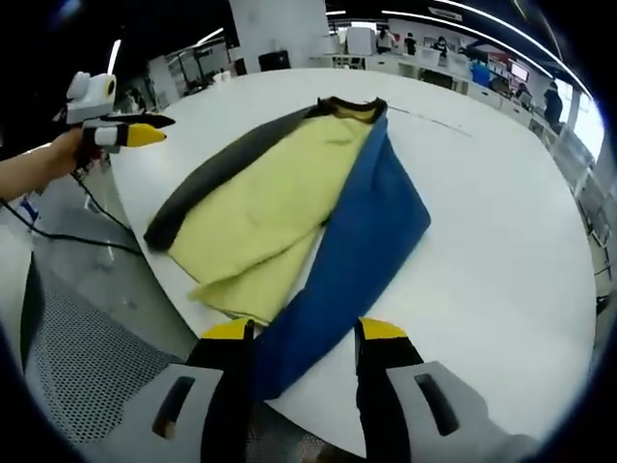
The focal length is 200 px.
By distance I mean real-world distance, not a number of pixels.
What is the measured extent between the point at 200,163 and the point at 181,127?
1.305 ft

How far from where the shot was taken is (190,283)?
186 mm

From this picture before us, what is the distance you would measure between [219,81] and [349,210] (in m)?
1.693

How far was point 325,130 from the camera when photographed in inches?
13.12

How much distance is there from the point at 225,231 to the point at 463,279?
25.6 centimetres

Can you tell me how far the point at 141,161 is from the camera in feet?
1.505

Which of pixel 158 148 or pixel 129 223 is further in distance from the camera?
pixel 158 148

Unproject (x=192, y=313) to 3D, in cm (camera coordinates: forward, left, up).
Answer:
(16.5, 10.8, -7.9)

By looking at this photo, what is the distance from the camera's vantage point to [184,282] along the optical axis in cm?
18.8

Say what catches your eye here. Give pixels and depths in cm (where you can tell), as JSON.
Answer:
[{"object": "garment", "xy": [288, 207], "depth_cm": 22.7}, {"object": "white tabletop", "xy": [501, 241]}]

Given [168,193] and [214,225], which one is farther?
[168,193]

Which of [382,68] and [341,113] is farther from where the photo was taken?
[382,68]

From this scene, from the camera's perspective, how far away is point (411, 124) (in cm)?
34.1

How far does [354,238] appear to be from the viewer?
178mm

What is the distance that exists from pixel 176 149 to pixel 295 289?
0.486 metres

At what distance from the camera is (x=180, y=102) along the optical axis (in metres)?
1.071

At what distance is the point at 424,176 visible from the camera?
0.239 meters

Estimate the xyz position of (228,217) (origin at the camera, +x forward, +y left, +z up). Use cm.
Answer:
(23.3, 9.1, 1.8)
